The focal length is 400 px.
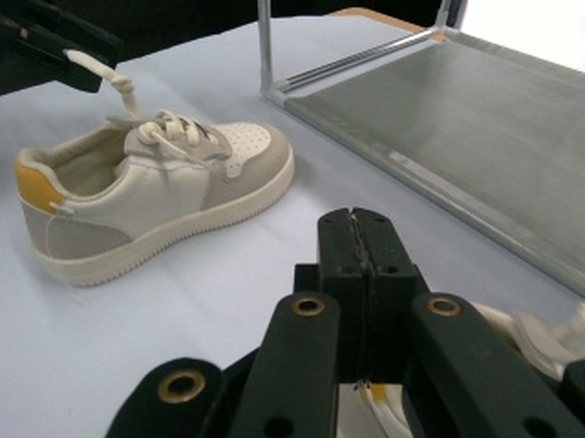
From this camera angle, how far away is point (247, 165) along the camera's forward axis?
9.57 inches

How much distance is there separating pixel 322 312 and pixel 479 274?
183 millimetres

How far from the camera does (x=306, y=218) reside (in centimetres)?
26.0

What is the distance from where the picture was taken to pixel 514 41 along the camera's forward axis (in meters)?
1.594

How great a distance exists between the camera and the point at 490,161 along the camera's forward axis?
0.289 metres

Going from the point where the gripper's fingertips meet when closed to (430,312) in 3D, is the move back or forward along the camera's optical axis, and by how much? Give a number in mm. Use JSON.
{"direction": "back", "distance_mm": 43}

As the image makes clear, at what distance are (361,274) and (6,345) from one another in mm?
208

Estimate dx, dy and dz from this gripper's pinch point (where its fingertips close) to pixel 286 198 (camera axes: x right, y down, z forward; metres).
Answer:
(-0.020, -0.021, 0.162)

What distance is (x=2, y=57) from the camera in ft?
0.859

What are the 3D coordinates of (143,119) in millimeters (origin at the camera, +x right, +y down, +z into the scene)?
(-82, -55, 226)

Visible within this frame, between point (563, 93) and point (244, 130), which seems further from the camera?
point (563, 93)

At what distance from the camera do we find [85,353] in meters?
0.201

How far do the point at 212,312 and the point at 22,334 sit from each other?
0.096 m

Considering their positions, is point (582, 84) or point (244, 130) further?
point (582, 84)

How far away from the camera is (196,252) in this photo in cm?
24.3

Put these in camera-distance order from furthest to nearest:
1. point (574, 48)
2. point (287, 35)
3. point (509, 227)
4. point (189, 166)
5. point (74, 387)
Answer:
point (574, 48) > point (287, 35) > point (509, 227) > point (189, 166) > point (74, 387)

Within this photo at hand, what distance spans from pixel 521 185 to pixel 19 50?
0.343 metres

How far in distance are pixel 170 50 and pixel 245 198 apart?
0.298 meters

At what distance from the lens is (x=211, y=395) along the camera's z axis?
0.055m

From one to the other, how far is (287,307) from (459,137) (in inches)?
11.34

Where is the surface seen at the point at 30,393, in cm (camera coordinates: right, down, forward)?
(-11.9, 8.0, 18.8)

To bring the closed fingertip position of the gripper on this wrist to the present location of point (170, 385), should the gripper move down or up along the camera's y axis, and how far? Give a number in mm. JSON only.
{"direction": "down", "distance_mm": 17}

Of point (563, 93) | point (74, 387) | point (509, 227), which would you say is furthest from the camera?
point (563, 93)

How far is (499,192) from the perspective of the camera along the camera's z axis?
0.264m

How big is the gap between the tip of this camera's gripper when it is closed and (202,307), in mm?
129

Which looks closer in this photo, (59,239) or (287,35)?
(59,239)

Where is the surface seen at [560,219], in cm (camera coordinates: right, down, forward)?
(17.2, 0.1, 24.4)
